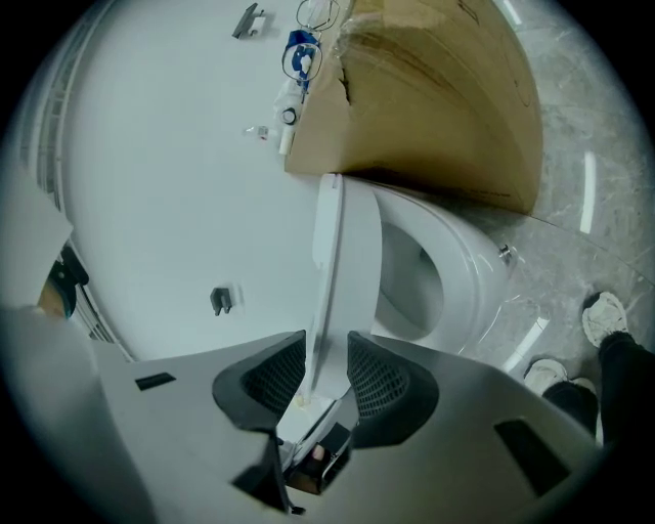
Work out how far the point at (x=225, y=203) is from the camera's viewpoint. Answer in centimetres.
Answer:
72.5
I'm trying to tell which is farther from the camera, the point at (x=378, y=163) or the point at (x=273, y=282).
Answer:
point at (x=273, y=282)
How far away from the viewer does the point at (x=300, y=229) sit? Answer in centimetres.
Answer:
89.7
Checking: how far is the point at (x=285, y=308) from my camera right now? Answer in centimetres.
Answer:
110.8
